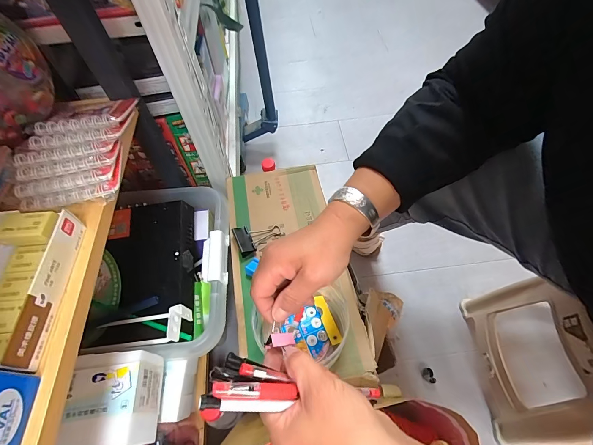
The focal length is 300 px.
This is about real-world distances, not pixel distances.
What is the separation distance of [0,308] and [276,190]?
42.4 centimetres

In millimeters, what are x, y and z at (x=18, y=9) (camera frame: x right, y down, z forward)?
(-363, -279, 391)

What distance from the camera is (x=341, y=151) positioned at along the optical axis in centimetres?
104.3

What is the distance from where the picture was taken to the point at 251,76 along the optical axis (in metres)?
1.201

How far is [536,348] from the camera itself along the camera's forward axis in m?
0.665

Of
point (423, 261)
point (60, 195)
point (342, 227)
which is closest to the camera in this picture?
point (342, 227)

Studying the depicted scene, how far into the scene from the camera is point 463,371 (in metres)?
0.640

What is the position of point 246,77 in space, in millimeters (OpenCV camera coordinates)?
(-202, -583, 1201)

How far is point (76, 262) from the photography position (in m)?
0.286

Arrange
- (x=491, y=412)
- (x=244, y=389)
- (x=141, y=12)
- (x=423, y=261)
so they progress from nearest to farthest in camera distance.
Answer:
(x=244, y=389) < (x=141, y=12) < (x=491, y=412) < (x=423, y=261)

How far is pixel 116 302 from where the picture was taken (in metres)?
0.471

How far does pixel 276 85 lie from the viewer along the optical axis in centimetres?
124.2

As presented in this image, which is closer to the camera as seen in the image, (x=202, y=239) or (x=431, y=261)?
(x=202, y=239)

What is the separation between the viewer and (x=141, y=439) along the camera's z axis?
349 mm

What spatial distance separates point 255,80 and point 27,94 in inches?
38.14

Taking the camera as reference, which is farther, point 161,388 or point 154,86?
point 154,86

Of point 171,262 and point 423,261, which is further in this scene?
point 423,261

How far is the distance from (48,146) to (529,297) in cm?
74.9

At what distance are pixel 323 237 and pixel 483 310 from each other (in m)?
0.559

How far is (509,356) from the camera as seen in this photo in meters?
0.657

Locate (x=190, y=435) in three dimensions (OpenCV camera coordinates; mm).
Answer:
(-186, 374, 527)

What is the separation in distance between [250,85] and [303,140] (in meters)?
0.358

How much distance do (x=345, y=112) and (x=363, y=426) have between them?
113.3cm
